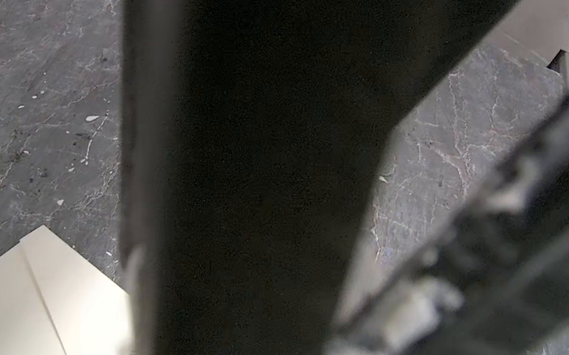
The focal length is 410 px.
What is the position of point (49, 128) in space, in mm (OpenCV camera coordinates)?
(-169, -32, 284)

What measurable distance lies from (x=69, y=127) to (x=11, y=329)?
0.480ft

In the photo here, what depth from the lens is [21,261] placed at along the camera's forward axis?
21.3cm

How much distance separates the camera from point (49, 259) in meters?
0.217

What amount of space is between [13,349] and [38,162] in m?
0.122

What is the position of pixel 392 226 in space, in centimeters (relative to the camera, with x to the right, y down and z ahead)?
(7.7, 3.4, 30.1)

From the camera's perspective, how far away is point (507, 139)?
1.340ft

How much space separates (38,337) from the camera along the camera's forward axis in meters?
0.190

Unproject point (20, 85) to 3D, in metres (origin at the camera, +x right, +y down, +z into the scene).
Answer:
(-0.203, -0.065, 0.305)

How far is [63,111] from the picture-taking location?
0.297m

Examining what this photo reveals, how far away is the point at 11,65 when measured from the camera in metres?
0.317

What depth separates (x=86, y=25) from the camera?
376 millimetres

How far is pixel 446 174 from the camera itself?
1.157 ft

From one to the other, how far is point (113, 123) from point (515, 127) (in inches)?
14.68

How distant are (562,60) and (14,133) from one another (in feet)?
2.016

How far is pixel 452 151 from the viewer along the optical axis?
37.5 cm
